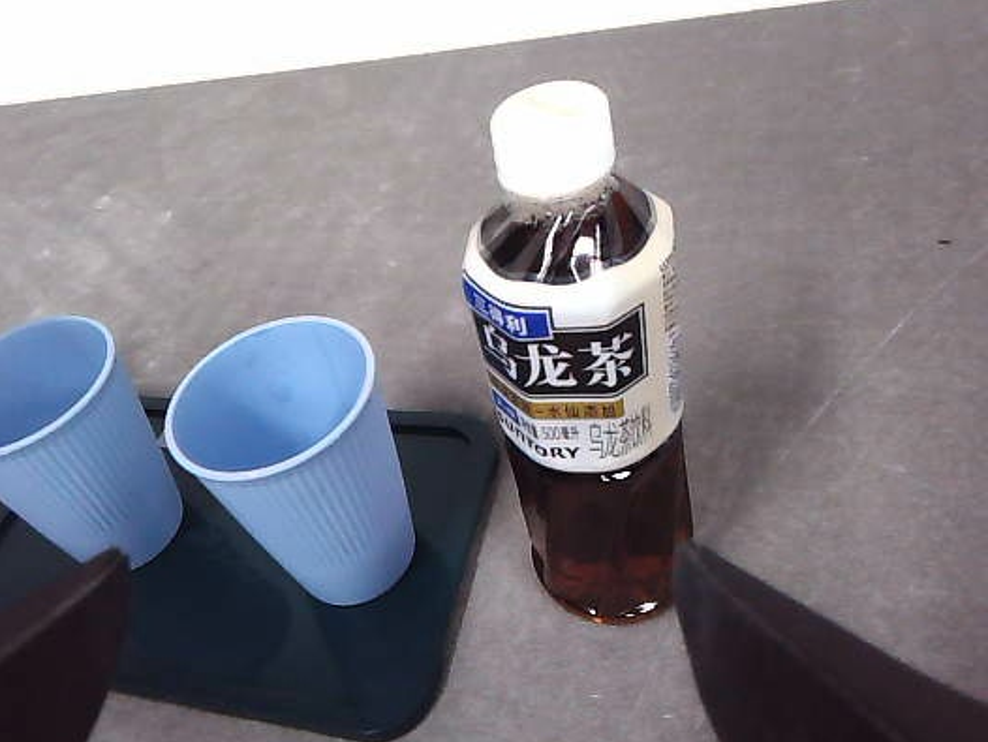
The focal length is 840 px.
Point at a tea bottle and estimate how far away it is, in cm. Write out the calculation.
Location: (575, 374)
Edge pixels: (484, 358), (675, 347)
Apparent span = √((675 − 484)² + (358 − 347)²) = 191 px
Real span ≈ 5.5 cm
Depth = focal length × real span ÷ apparent span = 840 × 5.5 ÷ 191 = 24.2 cm
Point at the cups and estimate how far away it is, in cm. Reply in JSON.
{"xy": [59, 438], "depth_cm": 34.0}
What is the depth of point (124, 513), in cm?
38.4
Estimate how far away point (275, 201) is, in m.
0.62
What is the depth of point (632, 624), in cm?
33.2
